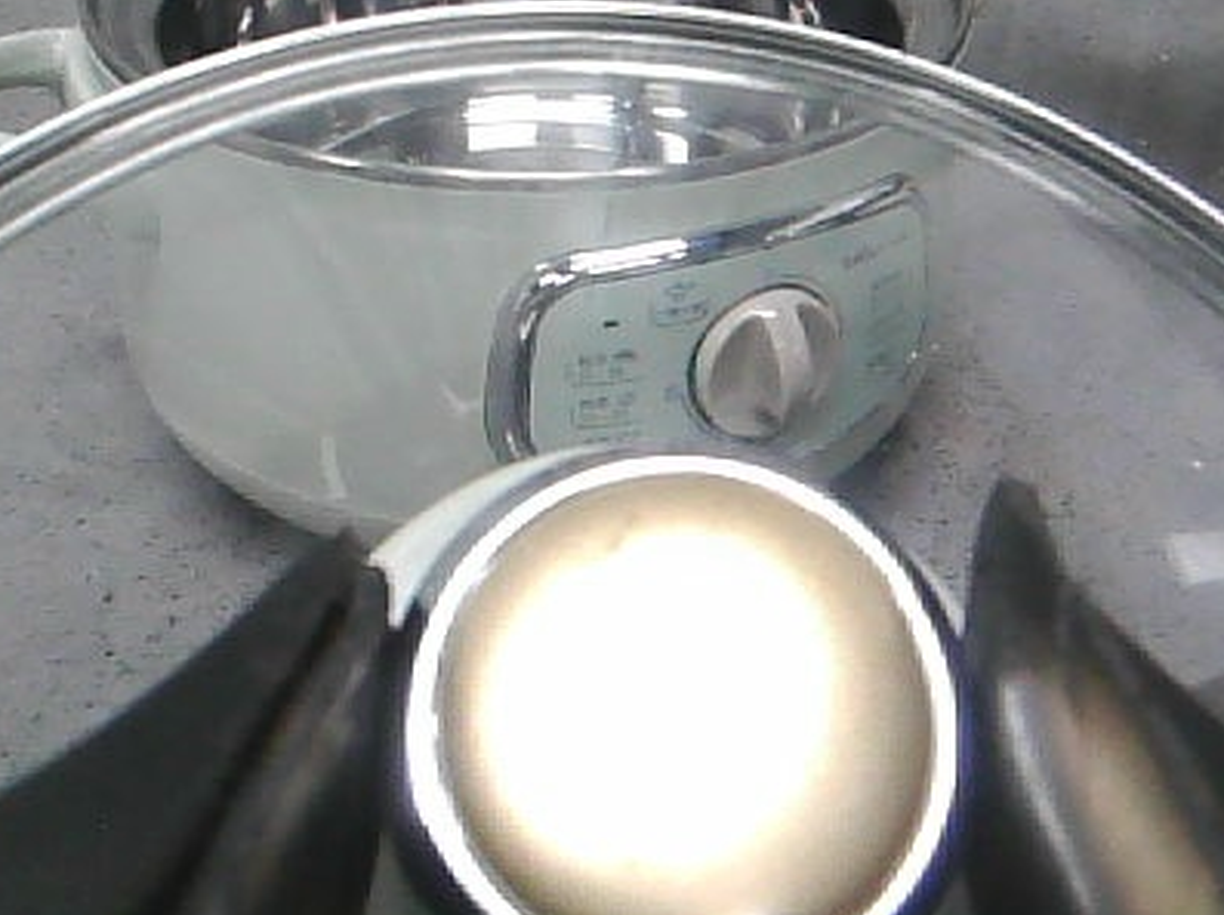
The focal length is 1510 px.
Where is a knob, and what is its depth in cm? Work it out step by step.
Pixel: (763, 365)
Endpoints: (708, 421), (826, 303)
Apparent size = sqrt((826 - 708)**2 + (421 - 303)**2) = 167 px
Actual size ~ 4.0 cm
Depth = focal length * actual size / apparent size = 1510 * 4.0 / 167 = 36.2 cm
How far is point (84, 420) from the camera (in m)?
0.463
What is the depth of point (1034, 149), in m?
0.207
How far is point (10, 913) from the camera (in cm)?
6.8
